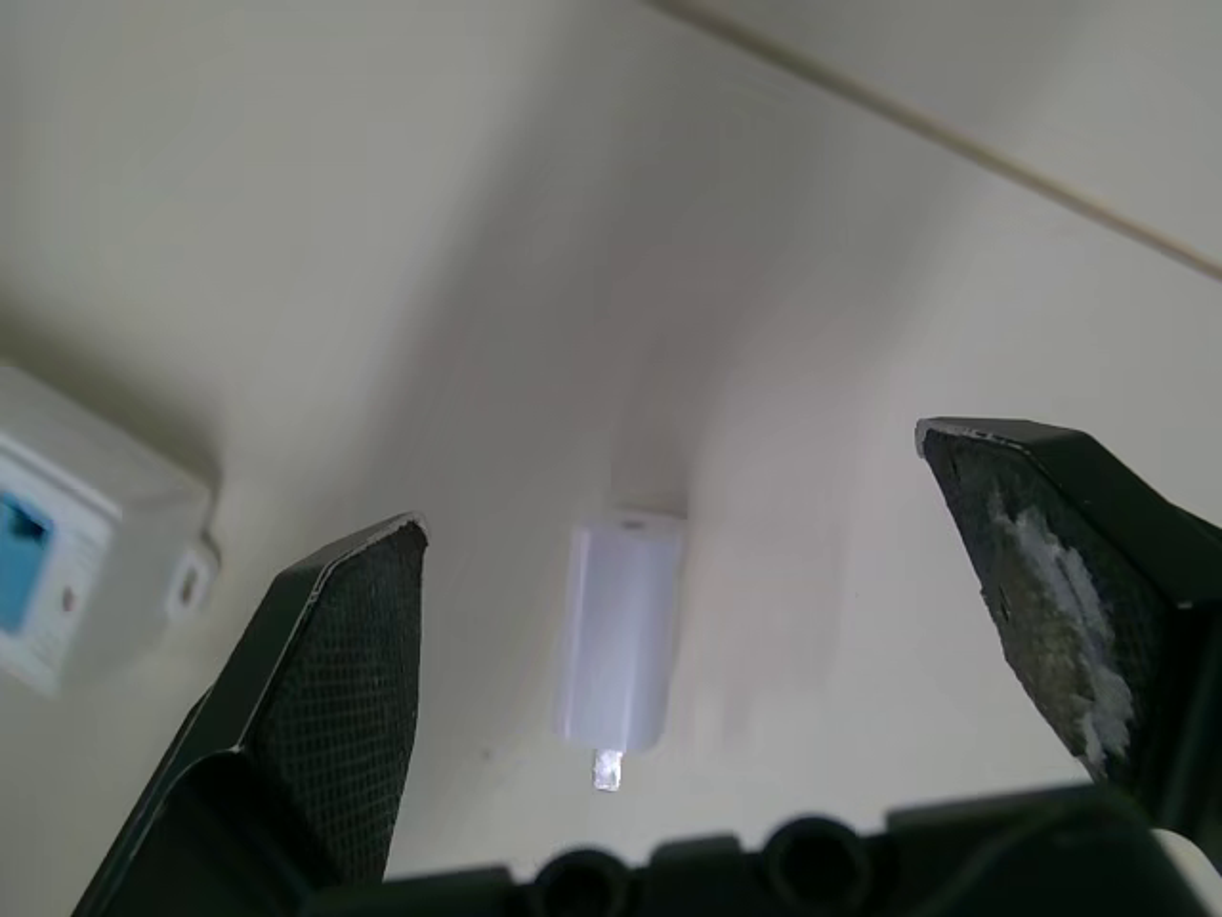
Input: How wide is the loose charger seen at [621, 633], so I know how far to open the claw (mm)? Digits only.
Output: 26
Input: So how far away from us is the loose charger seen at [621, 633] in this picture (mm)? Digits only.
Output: 165
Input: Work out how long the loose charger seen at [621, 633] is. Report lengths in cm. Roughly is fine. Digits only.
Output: 7
